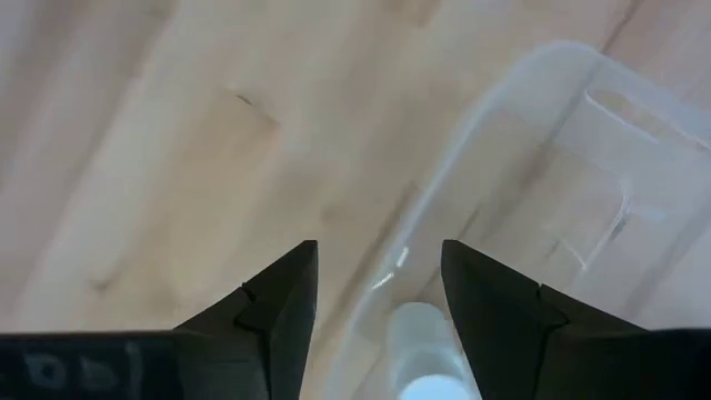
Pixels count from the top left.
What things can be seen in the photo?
Gripper fingers, a clear plastic container, a white rounded object, a wooden surface
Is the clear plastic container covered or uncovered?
It looks uncovered, with no lid to be seen on it.
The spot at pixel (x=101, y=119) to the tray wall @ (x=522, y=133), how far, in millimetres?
About 258 millimeters
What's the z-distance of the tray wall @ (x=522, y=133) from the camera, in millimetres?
About 220 millimeters
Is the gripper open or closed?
Open
